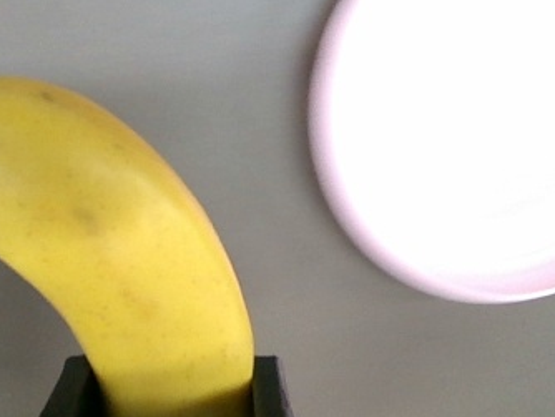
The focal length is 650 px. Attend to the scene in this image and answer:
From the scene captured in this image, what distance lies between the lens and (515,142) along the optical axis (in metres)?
0.335

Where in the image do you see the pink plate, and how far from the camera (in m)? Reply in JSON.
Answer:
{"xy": [520, 88], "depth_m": 0.328}

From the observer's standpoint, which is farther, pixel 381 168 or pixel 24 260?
pixel 381 168

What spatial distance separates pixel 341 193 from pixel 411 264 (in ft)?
0.173

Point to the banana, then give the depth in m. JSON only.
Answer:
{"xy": [80, 256], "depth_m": 0.119}

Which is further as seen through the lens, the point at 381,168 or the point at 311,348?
the point at 311,348

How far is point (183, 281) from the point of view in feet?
0.423

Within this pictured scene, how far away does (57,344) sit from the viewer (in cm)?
32.3

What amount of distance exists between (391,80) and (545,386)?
0.200m

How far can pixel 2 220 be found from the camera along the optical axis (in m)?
0.116

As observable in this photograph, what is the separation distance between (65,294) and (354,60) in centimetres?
21.4

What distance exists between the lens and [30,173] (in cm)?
11.4

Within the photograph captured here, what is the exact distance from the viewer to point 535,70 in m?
0.327

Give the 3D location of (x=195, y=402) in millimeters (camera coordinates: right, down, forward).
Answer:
(-17, 41, 137)

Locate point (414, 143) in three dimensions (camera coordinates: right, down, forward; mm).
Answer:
(67, -32, 323)

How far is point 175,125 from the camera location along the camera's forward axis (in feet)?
1.000

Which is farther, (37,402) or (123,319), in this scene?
(37,402)

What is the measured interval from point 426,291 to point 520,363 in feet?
0.241

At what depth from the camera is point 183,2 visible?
0.291 m
